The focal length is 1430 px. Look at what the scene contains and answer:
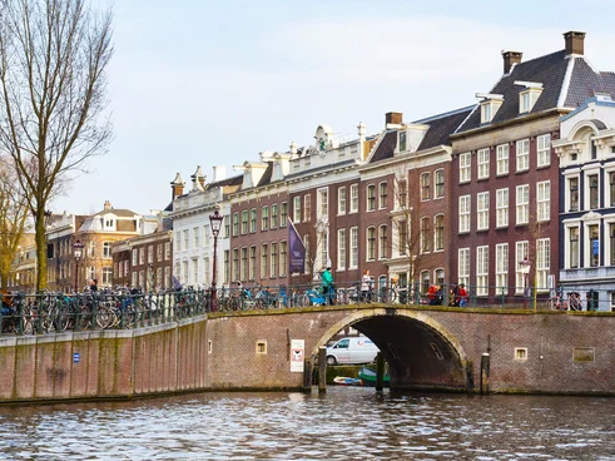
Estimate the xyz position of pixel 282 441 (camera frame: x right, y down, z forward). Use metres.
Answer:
(-0.52, 4.39, 29.64)

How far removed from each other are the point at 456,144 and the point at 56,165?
95.5 feet

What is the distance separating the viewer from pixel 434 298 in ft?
179

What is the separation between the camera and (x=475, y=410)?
137ft

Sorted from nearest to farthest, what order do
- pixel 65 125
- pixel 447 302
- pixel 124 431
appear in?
pixel 124 431 < pixel 65 125 < pixel 447 302

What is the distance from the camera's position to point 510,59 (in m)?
70.2

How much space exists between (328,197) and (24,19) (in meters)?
36.1

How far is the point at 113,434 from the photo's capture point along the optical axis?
29.9m

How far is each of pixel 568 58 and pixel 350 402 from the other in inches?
965

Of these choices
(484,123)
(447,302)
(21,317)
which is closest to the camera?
(21,317)

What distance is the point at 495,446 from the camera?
29.7 metres

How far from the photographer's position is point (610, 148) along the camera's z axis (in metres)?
59.5

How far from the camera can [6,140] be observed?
45.3 m

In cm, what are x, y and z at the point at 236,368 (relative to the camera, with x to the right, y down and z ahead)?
(-257, 498, 5128)

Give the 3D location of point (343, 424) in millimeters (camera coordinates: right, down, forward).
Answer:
(903, 4810, 35426)

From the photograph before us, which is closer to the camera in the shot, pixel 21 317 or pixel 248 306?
pixel 21 317

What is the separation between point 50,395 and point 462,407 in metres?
12.6

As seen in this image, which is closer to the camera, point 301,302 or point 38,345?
point 38,345

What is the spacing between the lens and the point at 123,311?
41.6m

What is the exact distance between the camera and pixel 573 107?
61.9m

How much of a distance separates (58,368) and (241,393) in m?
11.5

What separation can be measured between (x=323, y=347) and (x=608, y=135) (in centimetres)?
1592

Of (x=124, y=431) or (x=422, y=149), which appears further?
(x=422, y=149)
